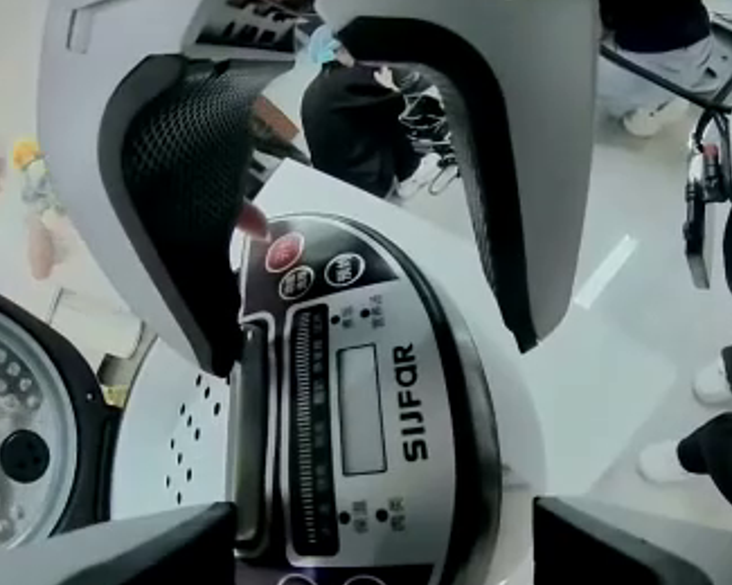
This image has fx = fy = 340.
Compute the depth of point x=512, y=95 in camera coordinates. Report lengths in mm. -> 69 millimeters.
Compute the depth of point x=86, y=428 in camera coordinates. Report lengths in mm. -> 254 millimeters.
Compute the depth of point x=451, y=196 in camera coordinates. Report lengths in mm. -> 1492 millimeters.
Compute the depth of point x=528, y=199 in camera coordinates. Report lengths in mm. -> 83 millimeters.
